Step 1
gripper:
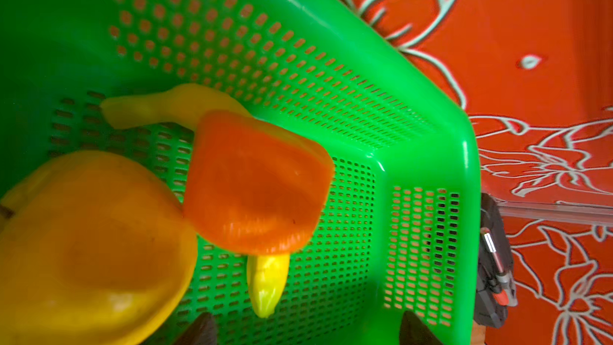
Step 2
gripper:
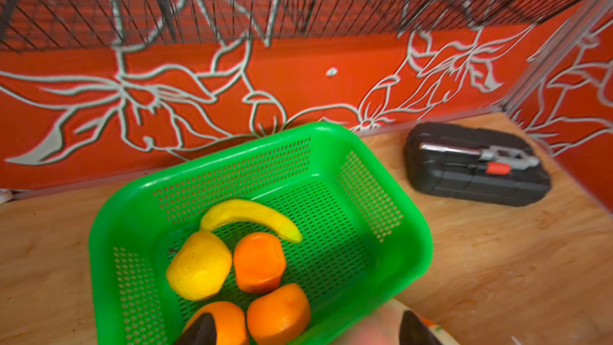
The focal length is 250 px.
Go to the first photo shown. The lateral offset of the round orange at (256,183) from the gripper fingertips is 2.0 centimeters to the left.
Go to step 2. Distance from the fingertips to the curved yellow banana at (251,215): 29.8 centimeters.
